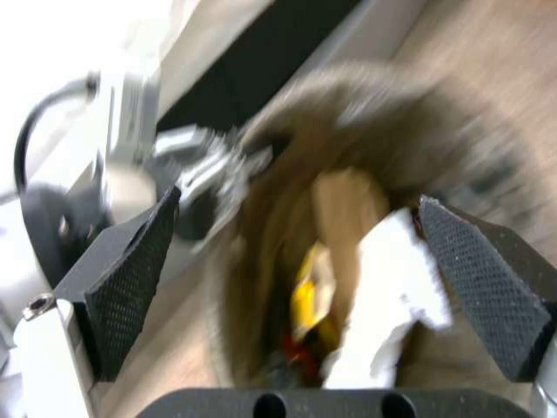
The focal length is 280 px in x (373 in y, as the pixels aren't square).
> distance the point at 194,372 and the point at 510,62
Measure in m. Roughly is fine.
Somewhere around 0.87 m.
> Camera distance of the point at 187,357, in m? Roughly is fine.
It's roughly 0.62 m from the lens.
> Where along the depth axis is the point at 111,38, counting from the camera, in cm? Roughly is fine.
Around 36 cm.
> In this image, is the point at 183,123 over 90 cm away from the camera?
No.
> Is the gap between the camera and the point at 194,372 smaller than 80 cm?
Yes.
